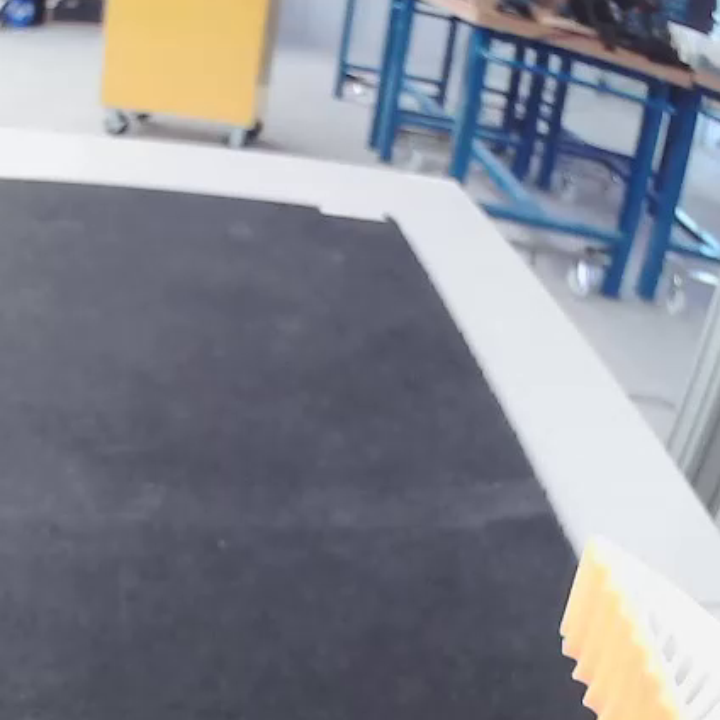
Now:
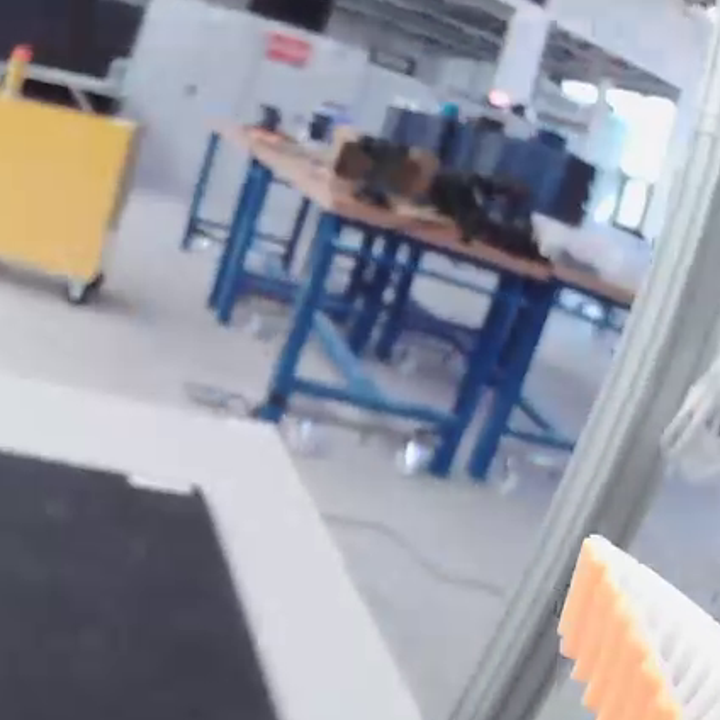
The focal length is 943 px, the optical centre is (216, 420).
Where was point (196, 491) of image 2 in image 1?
[389, 218]
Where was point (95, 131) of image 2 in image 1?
out of view
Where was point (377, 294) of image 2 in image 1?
[532, 126]
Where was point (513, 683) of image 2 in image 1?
[714, 433]
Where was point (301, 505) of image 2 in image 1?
[491, 235]
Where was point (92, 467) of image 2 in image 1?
[276, 202]
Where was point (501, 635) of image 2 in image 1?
[697, 384]
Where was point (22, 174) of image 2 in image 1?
[166, 28]
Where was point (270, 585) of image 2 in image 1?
[472, 291]
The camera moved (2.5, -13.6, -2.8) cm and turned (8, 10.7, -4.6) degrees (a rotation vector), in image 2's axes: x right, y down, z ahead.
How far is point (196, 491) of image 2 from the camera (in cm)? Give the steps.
Match in image 1: (389, 218)
Lens distortion: too large to triangulate
Depth by eye ≈ 95.8 cm
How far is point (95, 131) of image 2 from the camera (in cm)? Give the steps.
Match in image 1: out of view, so can't triangulate
Depth by eye ≈ 359.5 cm
